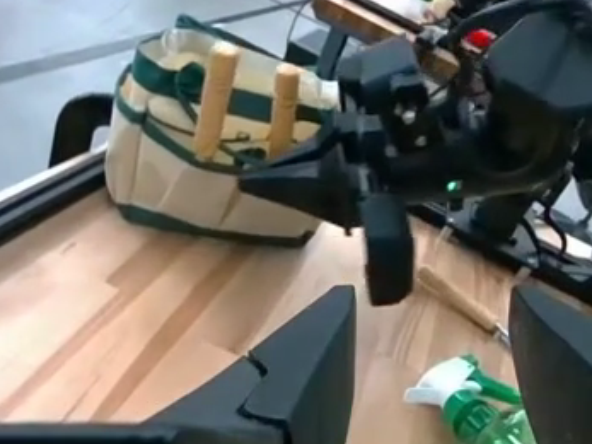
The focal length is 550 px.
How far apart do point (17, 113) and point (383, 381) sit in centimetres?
212.6

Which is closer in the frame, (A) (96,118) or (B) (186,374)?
(B) (186,374)

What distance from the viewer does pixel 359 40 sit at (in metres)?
1.665

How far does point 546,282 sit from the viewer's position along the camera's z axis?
2.151 feet

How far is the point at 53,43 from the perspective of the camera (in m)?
2.774

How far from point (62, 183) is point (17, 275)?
10.4 centimetres

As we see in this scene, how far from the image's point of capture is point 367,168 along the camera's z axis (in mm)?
347

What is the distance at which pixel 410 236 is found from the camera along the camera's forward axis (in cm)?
29.3

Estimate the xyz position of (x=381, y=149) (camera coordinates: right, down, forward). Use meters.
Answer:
(0.054, -0.045, 0.342)

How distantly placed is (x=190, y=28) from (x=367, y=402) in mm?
321

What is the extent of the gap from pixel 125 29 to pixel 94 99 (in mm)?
2958

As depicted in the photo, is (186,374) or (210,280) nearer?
(186,374)

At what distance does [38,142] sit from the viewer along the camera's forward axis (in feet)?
6.820

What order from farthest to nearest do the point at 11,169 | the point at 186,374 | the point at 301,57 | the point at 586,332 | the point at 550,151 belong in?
the point at 301,57 → the point at 11,169 → the point at 186,374 → the point at 550,151 → the point at 586,332

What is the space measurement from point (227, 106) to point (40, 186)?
167 millimetres

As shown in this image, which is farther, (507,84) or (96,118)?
(96,118)

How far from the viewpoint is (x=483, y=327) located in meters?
0.533

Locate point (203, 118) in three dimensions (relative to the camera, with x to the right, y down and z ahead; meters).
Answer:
(-0.065, -0.075, 0.417)

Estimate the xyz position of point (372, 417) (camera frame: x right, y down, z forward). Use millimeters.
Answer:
(57, 143, 400)

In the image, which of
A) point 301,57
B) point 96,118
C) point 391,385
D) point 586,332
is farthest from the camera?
point 301,57

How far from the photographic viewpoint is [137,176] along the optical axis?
0.459 metres

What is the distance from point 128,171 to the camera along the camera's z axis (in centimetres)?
45.8

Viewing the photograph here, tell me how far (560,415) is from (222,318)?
0.374 m
